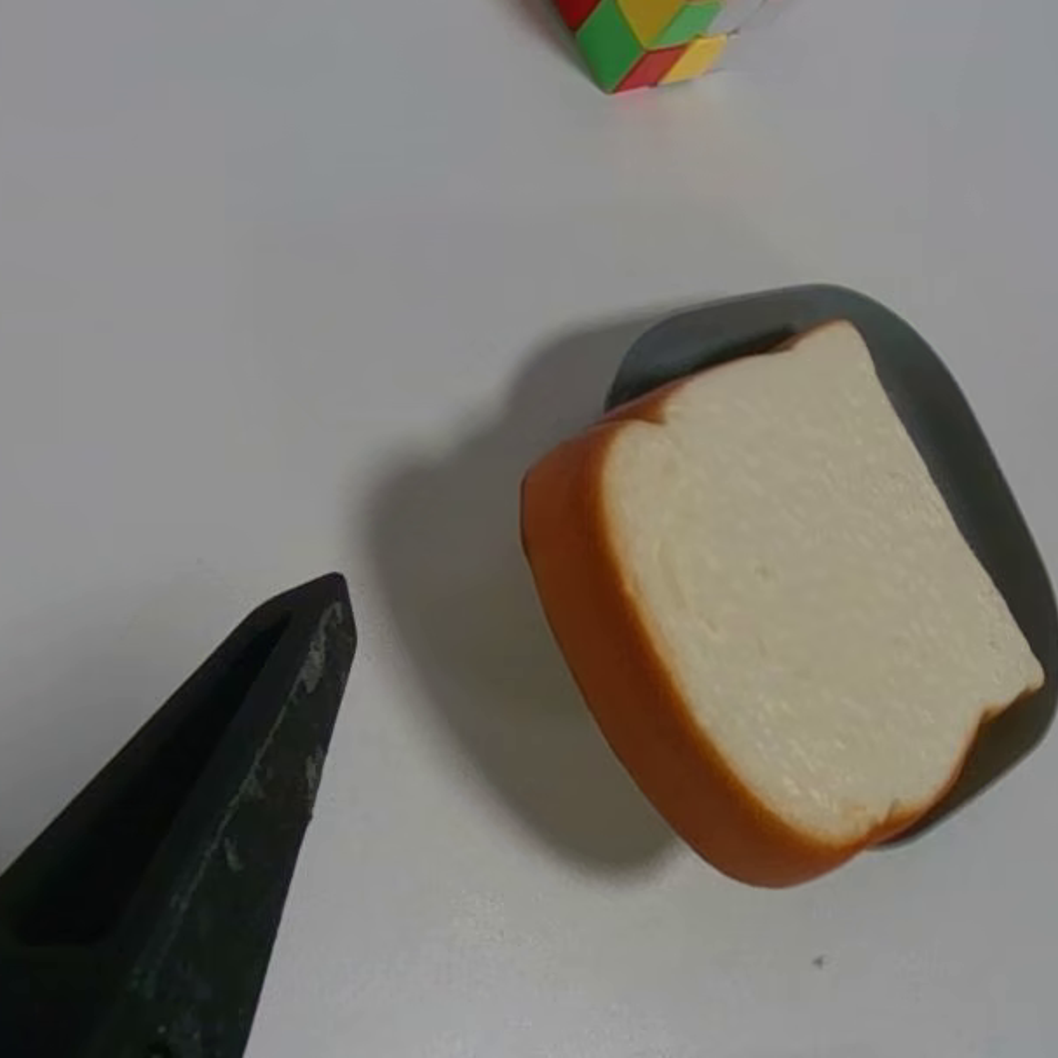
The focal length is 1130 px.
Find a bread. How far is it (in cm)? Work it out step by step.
Location: (783, 628)
Endpoints: (654, 393), (895, 835)
Size in pixels = √((895 − 654)² + (835 − 393)²) = 503 px
Actual size ≈ 9.7 cm
Depth = focal length × actual size ÷ size in pixels = 1130 × 9.7 ÷ 503 = 21.8 cm
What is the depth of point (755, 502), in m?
0.224
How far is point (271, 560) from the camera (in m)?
0.211
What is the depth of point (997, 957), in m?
0.290
